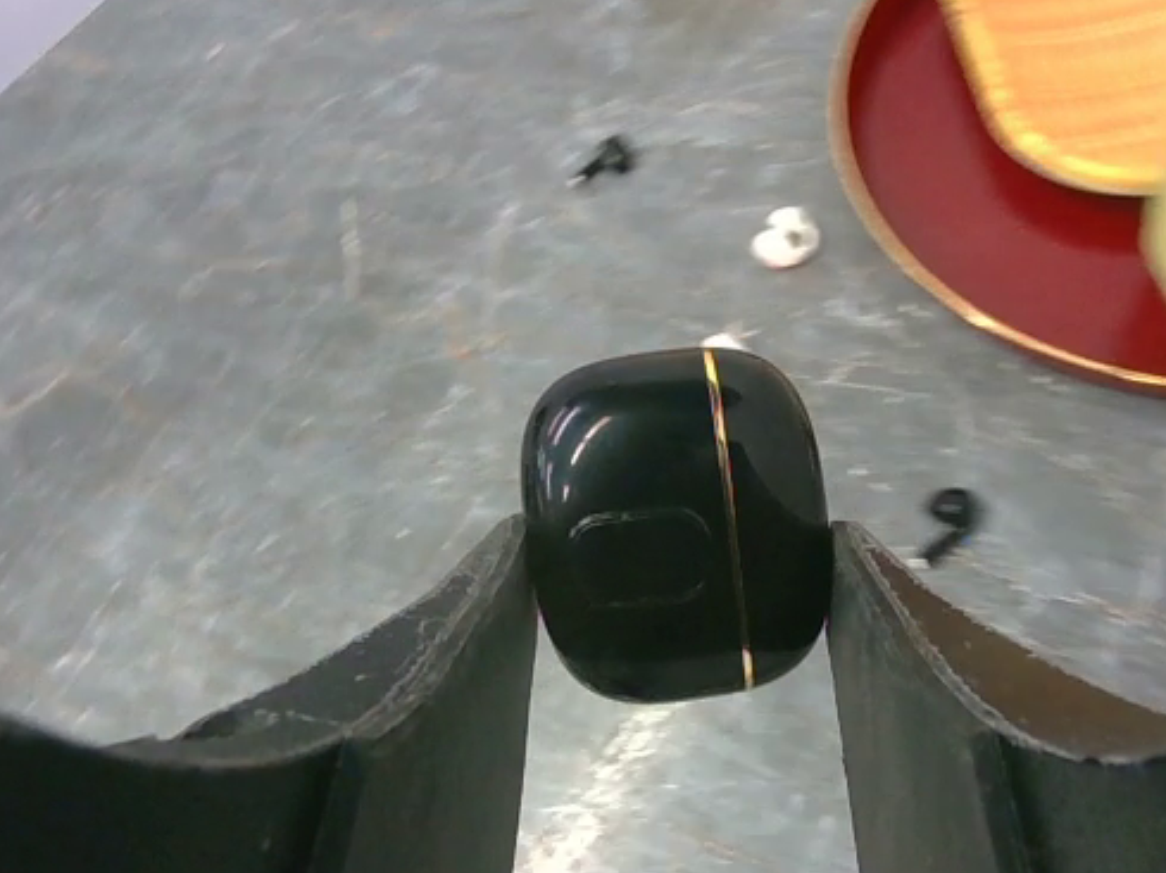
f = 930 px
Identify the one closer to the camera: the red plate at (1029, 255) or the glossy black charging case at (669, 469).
the glossy black charging case
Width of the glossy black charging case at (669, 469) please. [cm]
4 cm
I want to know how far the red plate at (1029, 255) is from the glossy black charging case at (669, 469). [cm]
28 cm
